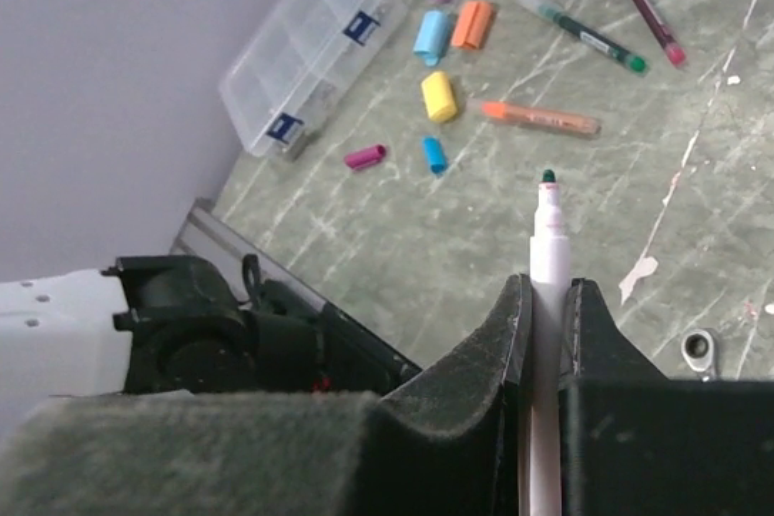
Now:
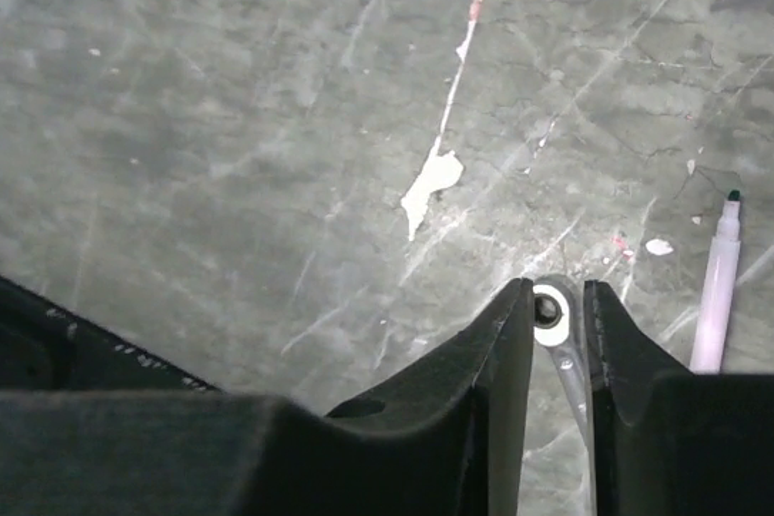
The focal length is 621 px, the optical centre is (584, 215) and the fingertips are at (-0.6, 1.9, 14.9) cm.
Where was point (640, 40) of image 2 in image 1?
[764, 191]
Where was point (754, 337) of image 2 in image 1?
out of view
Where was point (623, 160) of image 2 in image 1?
[753, 256]
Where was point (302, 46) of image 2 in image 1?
[579, 201]
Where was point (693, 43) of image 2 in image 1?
out of view
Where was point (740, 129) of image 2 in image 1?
out of view
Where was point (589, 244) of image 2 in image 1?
[729, 308]
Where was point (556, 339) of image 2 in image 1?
[703, 367]
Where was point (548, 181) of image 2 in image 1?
[707, 270]
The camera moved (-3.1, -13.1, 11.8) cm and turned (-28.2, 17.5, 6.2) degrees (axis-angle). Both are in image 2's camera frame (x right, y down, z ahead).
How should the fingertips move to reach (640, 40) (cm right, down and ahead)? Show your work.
Same point in image 1: (764, 191)
Lens distortion: small
With the camera's turn undone = (764, 191) rotated by (28.2, -17.5, -6.2) degrees = (556, -155)
Parallax in y = -155 - 40 = -195 px
Pixels from centre = -155 - 215 = -370 px
Depth = (focal length × move down - pixels from centre × move ahead) / parallax = (621 × (-13.1) - (-370) × 11.8) / (-195) = (-8135.1 - (-4366)) / (-195) = -3769.1 / (-195) = 19.3 cm
Right of the camera = (x - centre x) × depth / focal length = (640 - 584) × 19.3 / 621 = 1.7 cm
Down from the camera = (y - centre y) × depth / focal length = (40 - 215) × 19.3 / 621 = -5.4 cm
From the fingertips = (right, down, depth) - fingertips = (1.7, -5.4, 19.3) - (-0.6, 1.9, 14.9) = (2.3, -7.3, 4.4) cm
Between the fingers? no
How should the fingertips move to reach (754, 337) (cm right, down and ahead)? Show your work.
Same point in image 1: out of view, so can't triangulate
Depth ≈ 20.2 cm
Right of the camera = (x - centre x) × depth / focal length = (754 - 584) × 20.2 / 621 = 5.5 cm
Down from the camera = (y - centre y) × depth / focal length = (337 - 215) × 20.2 / 621 = 4.0 cm
From the fingertips = (right, down, depth) - fingertips = (5.5, 4.0, 20.2) - (-0.6, 1.9, 14.9) = (6.1, 2.1, 5.3) cm
Between the fingers? no
